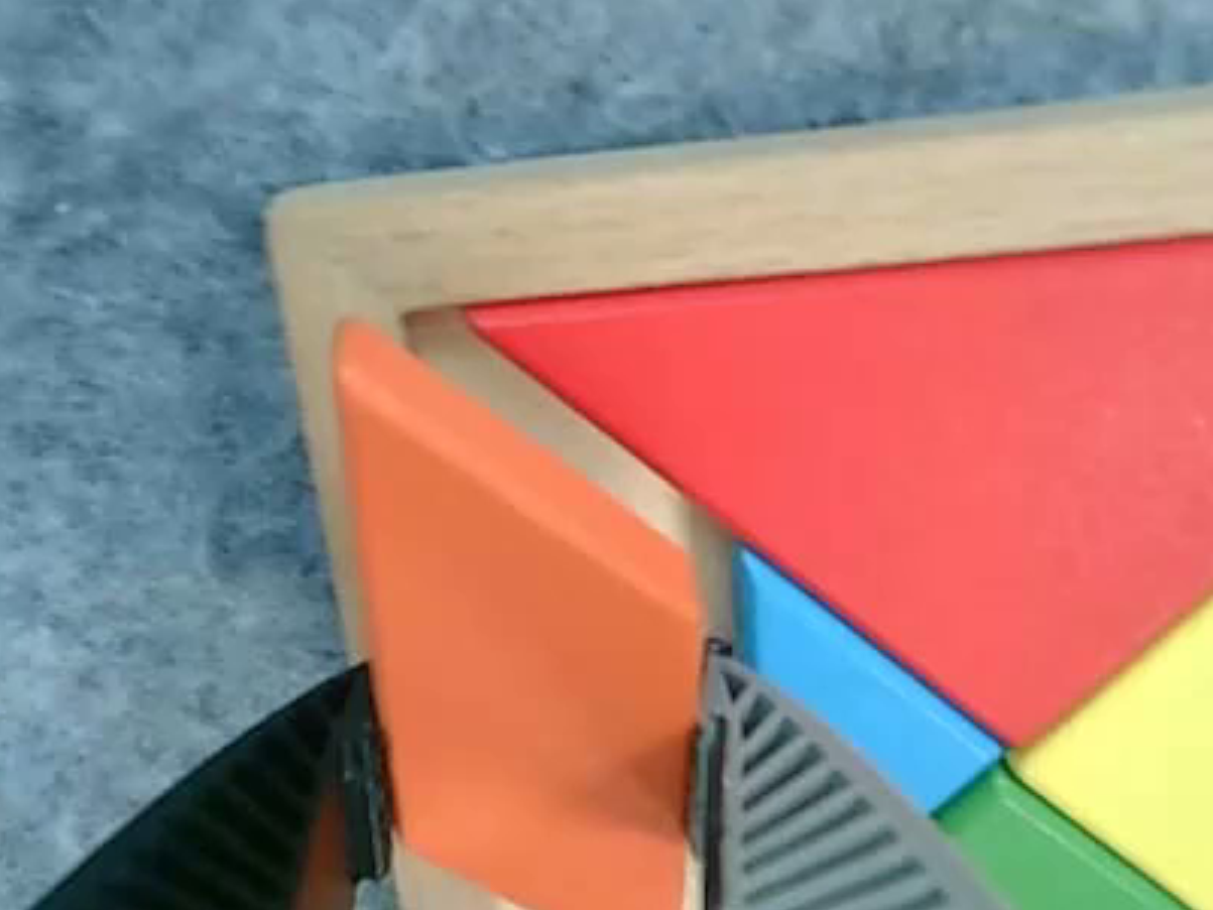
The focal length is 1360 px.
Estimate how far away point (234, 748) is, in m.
0.113
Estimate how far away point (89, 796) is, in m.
0.150
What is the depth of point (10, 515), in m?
0.136
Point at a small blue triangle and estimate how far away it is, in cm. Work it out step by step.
Pixel: (797, 642)
Opposite edges: (738, 602), (969, 783)
Span in the image = √((969 − 738)² + (783 − 602)²) = 293 px
Real span ≈ 3.0 cm
Depth = focal length × real span / span in the image = 1360 × 3.0 / 293 = 13.9 cm
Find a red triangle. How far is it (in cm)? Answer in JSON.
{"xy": [1011, 461], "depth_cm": 11.9}
